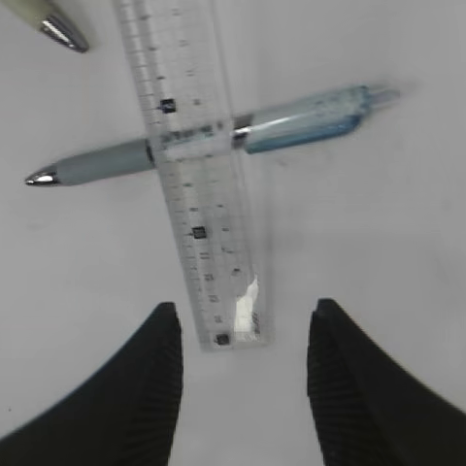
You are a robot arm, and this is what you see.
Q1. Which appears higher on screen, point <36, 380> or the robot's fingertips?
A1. the robot's fingertips

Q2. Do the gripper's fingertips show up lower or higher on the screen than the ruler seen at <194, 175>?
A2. lower

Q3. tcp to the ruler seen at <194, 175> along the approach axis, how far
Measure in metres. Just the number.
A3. 0.079

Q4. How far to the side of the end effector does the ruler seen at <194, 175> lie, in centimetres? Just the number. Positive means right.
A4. -1.7

